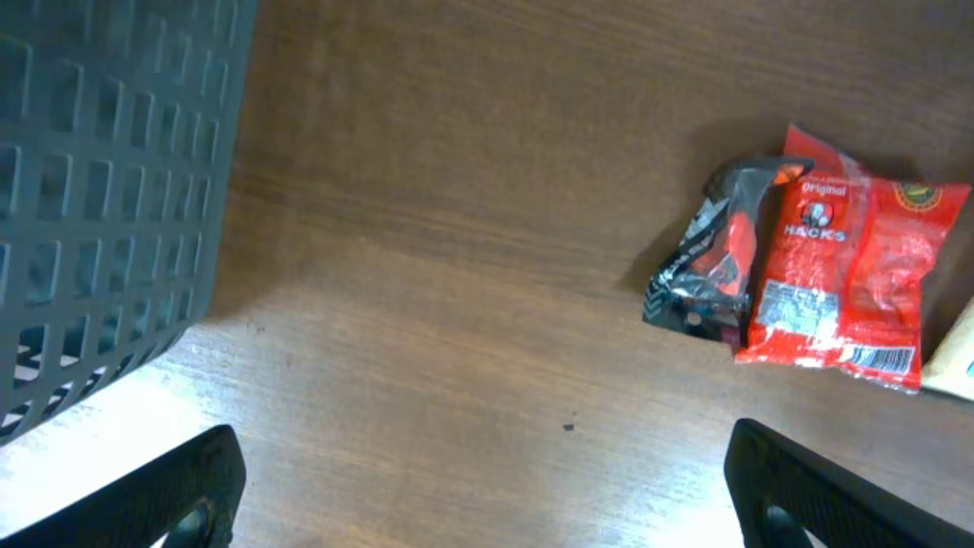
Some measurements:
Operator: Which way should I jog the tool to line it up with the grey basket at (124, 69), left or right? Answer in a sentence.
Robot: In this image, the grey basket at (124, 69) sits on the gripper's left.
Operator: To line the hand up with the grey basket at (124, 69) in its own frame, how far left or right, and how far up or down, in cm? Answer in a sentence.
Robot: The gripper should go 16.7 cm to the left and 5.8 cm up.
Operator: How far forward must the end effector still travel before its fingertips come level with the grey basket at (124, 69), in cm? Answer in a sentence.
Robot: Ignoring sideways offset, the grey basket at (124, 69) is ahead of the fingertips along the tool axis by 17.1 cm.
